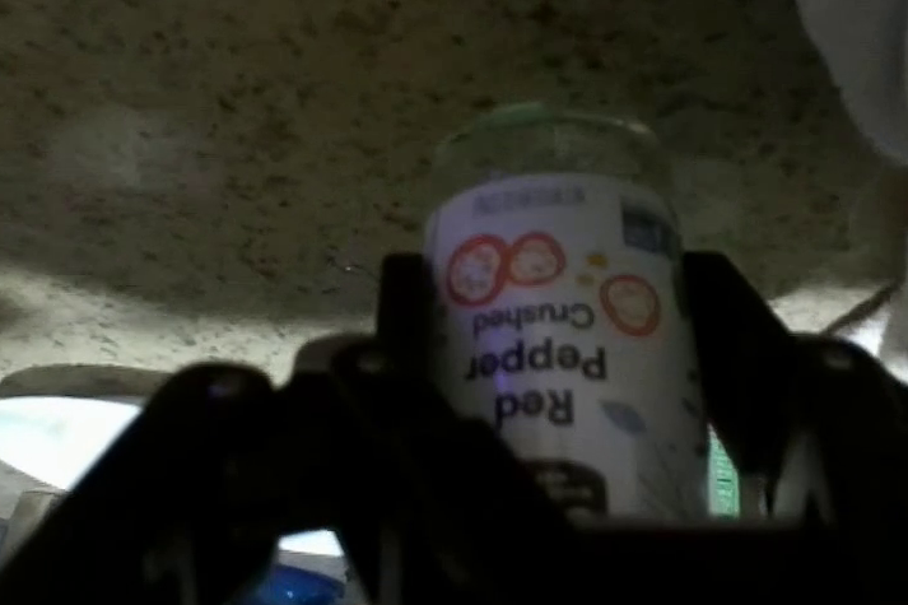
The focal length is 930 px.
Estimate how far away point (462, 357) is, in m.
0.140
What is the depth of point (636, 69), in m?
0.171
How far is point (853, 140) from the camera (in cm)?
17.8
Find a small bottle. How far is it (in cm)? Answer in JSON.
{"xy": [566, 361], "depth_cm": 13.2}
